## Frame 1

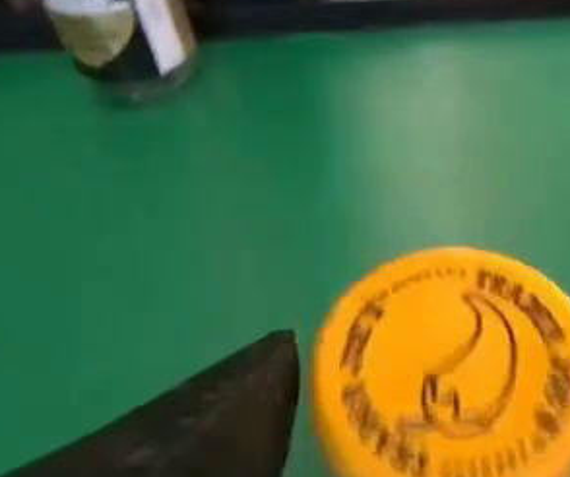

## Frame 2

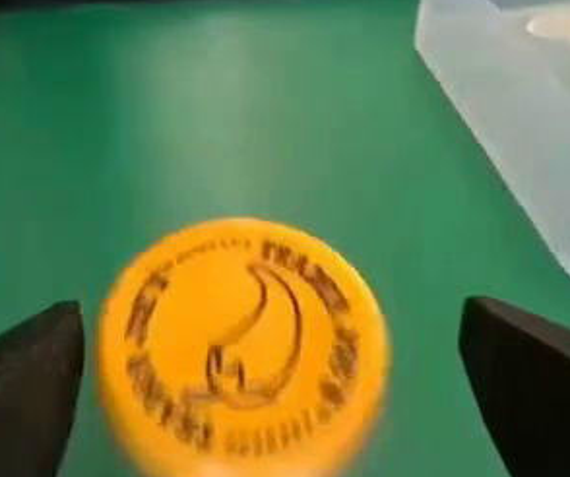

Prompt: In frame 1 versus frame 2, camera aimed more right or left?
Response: Left.

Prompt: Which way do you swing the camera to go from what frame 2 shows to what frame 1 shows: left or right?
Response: Left.

